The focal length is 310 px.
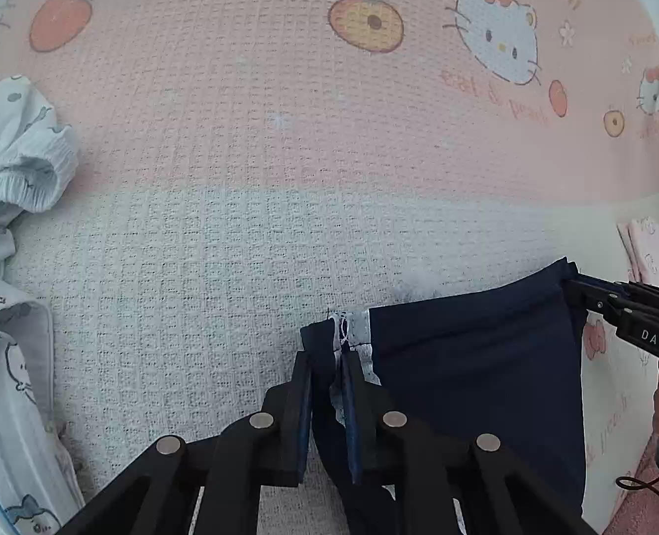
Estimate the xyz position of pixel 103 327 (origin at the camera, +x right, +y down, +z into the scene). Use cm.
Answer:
(-9.4, 2.4, 9.9)

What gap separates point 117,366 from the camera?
9.6cm

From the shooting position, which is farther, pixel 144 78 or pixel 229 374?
pixel 144 78

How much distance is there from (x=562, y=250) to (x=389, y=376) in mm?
208

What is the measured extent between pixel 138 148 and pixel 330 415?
0.164m

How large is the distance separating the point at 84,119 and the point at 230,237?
0.444 feet

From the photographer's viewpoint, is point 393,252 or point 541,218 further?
point 541,218

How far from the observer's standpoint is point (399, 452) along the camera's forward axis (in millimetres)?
65

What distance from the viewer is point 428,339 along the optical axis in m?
0.140

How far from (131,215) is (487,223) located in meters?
0.210

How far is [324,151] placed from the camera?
166 mm

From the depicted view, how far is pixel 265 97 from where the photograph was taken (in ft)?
0.548

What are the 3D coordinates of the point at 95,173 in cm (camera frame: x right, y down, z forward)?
(-12.4, -5.2, 12.1)

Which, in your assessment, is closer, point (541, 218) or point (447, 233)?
point (447, 233)

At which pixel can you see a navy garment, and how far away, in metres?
(480,375), 0.143 metres

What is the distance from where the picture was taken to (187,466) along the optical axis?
59 mm

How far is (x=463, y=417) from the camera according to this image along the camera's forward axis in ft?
0.432

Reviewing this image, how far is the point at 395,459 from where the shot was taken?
0.208 feet
